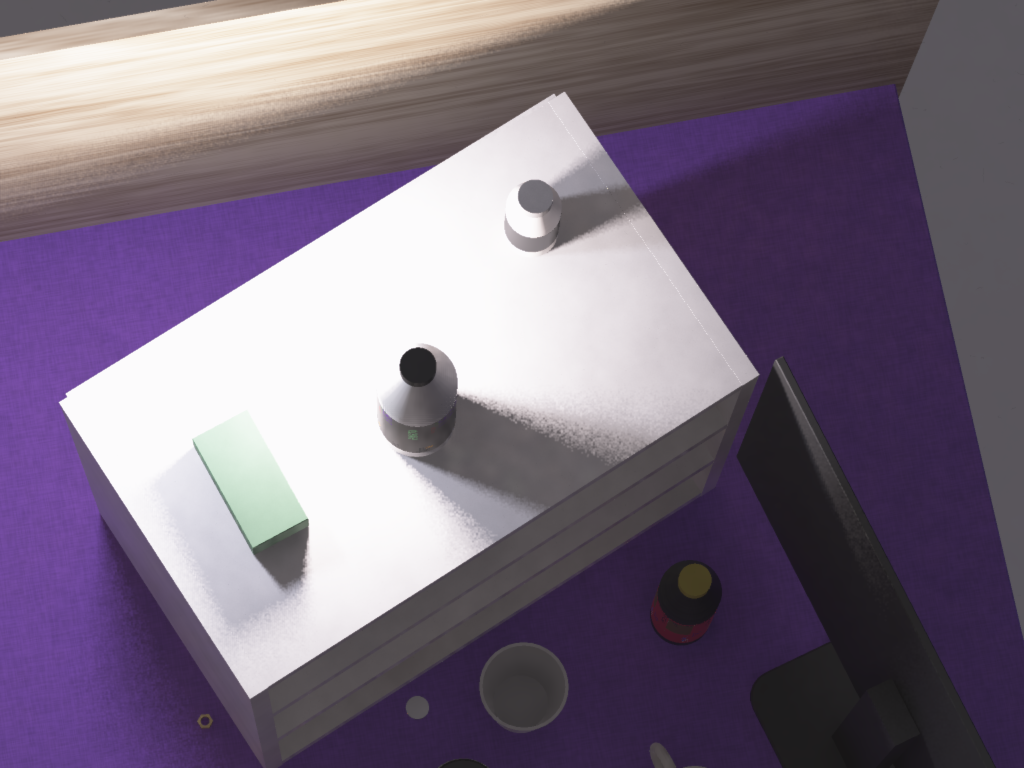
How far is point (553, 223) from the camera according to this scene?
3113 millimetres

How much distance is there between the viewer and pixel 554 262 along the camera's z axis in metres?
3.181

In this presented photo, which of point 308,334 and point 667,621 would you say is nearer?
point 308,334

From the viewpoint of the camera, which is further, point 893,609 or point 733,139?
point 733,139

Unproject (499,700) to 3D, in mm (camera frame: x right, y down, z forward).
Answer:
(-12, 302, 3531)

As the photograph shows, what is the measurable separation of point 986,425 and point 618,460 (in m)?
1.241

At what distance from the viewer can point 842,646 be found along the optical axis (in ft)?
11.238

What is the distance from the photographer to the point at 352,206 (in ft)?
11.978

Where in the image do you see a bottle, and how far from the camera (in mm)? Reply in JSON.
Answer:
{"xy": [416, 399], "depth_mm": 2993}

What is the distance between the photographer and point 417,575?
10.206 ft

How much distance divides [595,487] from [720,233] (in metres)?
0.465

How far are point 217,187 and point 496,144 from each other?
477mm

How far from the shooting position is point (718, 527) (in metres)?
3.584

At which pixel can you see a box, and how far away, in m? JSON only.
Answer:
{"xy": [250, 482], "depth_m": 3.097}

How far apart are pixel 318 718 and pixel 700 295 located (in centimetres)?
61.9

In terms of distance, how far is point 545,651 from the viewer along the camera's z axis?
11.323 feet

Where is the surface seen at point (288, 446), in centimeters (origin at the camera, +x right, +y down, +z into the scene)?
(-18.9, 5.3, 313.4)

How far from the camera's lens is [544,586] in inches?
139.62
